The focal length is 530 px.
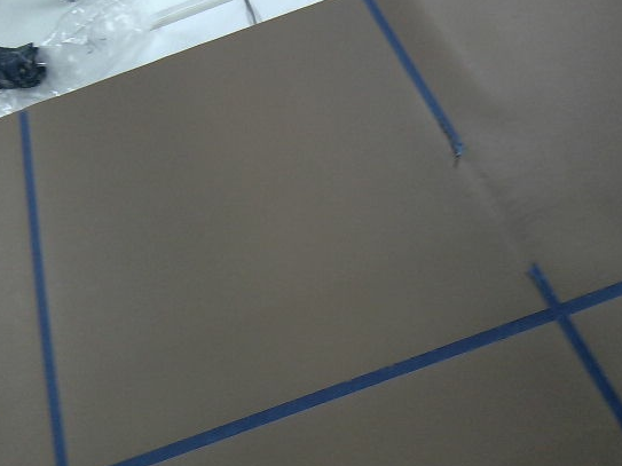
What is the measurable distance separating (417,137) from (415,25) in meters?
0.14

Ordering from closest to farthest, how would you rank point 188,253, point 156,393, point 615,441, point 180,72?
point 615,441, point 156,393, point 188,253, point 180,72

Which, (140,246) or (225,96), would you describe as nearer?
(140,246)

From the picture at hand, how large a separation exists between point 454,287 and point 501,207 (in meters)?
0.08

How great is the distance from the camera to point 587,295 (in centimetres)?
40.9

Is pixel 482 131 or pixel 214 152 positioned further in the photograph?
pixel 214 152

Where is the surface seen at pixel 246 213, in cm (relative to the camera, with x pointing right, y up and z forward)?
(-5.8, 1.8, 48.3)

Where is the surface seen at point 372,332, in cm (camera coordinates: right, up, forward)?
(4.9, -7.8, 42.0)

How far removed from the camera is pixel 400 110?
1.670 feet

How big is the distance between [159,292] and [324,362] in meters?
0.16

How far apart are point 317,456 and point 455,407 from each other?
0.11m

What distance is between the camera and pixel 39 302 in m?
0.47

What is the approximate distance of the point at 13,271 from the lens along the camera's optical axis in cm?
49.2

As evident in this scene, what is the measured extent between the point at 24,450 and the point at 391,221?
352 millimetres

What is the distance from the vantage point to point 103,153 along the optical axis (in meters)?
0.54

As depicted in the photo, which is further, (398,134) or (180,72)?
(180,72)

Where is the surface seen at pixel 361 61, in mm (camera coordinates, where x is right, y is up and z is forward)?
(51, 174, 542)

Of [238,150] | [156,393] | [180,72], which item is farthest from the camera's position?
[180,72]

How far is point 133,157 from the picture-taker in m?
0.53

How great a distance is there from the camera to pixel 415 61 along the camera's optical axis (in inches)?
20.96

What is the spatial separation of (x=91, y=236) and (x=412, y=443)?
33.6 cm

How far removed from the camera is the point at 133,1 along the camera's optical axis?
2.587ft

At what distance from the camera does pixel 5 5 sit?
83.0cm
